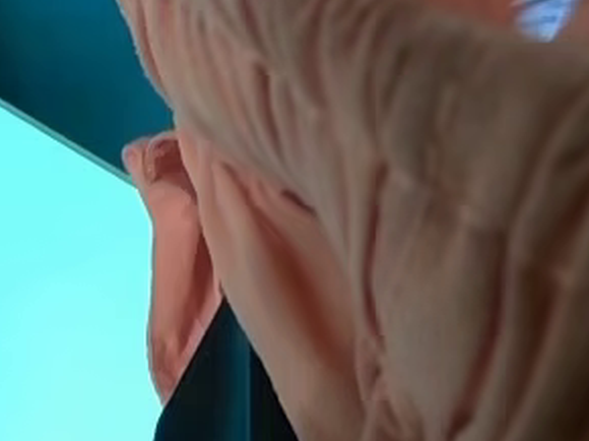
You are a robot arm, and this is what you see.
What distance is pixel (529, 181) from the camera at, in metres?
0.067
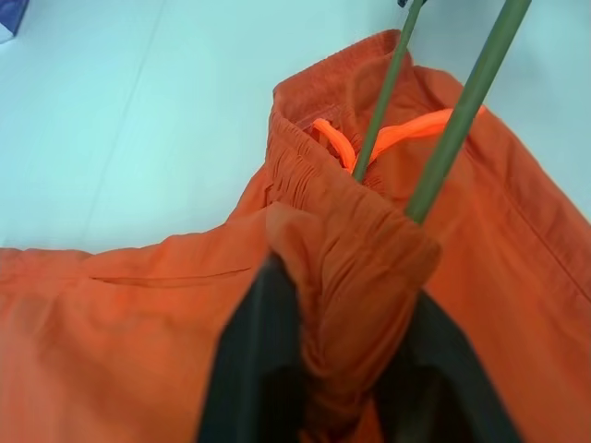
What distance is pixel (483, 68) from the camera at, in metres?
0.066
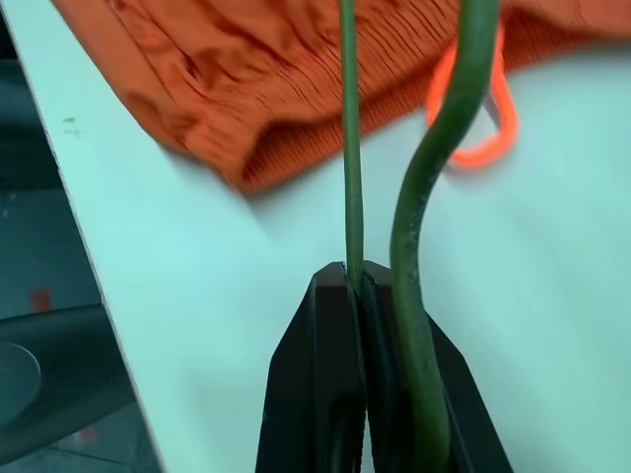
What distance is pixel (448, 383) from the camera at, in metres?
0.063
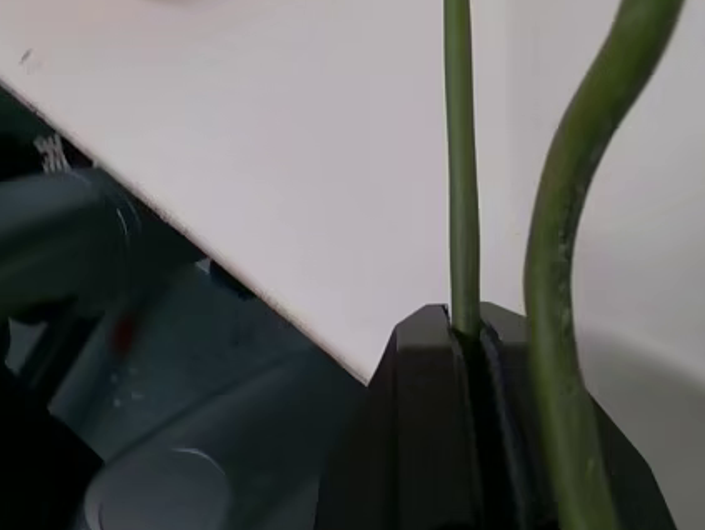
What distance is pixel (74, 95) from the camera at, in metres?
0.192
